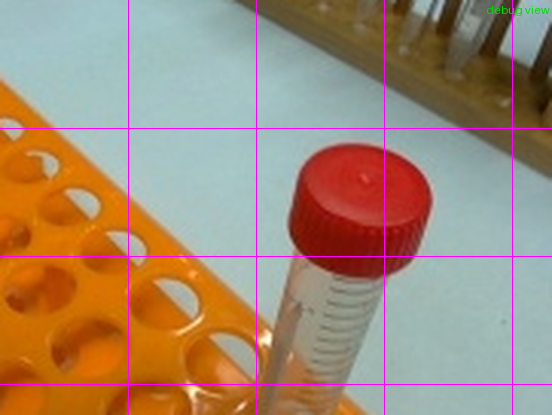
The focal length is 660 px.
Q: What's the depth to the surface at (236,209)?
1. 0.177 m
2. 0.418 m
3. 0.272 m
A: 3
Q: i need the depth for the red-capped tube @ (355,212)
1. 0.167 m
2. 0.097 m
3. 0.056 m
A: 2
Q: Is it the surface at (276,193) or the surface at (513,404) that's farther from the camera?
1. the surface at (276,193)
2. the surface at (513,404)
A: 1
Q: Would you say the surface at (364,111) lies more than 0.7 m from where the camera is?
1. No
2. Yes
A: 1
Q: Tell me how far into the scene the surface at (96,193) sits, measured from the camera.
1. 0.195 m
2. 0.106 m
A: 1
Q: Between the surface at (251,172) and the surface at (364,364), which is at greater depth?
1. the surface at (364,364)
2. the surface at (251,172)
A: 2
